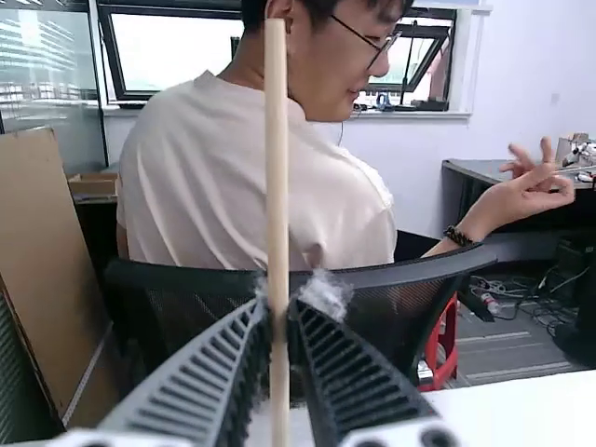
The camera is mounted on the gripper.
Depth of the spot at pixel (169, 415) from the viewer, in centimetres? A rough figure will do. 8cm
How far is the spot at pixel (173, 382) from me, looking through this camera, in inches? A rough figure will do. 4in
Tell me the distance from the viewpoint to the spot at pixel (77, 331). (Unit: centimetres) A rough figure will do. 127cm
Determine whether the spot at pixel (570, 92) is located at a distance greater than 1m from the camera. yep
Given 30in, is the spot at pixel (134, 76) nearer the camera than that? nope
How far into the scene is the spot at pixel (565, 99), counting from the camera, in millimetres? 2258mm
